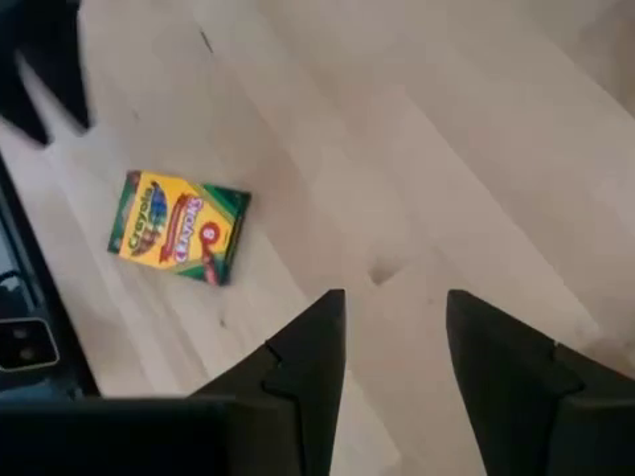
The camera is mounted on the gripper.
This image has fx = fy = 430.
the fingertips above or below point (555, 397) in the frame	Above.
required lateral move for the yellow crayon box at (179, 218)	Left.
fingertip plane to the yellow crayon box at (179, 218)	215mm.
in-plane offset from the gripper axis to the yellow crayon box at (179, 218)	150mm to the left / 47mm down.
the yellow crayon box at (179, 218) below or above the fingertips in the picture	Above.
